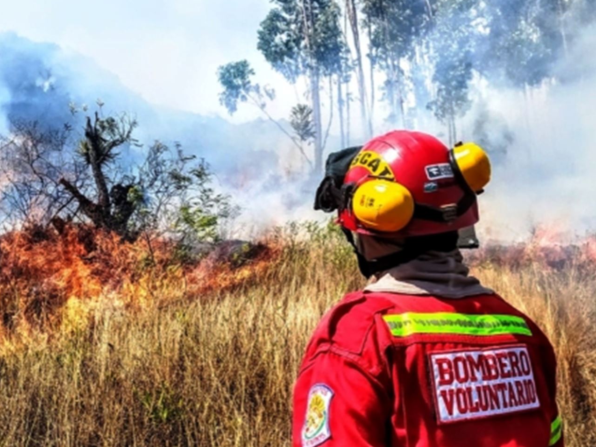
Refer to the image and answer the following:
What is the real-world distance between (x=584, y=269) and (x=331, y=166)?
25.0 feet

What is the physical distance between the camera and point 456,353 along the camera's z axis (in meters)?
1.35

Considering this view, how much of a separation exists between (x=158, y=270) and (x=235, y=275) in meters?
0.88

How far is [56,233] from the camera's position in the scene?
765cm

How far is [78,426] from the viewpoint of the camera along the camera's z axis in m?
3.43

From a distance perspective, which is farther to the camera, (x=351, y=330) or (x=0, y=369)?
(x=0, y=369)

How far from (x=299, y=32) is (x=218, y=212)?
14508mm

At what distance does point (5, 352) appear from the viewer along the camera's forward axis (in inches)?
177

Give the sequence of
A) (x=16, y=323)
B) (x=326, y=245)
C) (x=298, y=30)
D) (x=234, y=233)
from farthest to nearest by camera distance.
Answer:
(x=298, y=30) > (x=234, y=233) > (x=326, y=245) > (x=16, y=323)

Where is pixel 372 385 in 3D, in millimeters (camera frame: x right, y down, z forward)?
(140, 307, 1253)

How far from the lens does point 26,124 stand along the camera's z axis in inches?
336

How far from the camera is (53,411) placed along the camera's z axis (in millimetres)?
3570

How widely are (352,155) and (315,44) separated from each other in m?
20.4

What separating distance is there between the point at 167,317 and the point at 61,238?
3.49 meters

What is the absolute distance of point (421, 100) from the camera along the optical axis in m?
21.5

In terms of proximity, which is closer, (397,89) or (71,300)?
(71,300)

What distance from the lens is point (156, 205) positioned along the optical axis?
7.94m

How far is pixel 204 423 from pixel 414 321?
2434 millimetres

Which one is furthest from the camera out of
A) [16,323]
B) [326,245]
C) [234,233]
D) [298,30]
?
[298,30]

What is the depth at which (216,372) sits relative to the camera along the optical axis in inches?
154

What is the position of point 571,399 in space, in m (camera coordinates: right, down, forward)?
(1.59, 1.03, 3.88)

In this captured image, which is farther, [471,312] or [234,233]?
[234,233]

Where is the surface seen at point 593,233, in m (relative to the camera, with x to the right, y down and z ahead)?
(4.84, 0.17, 10.94)
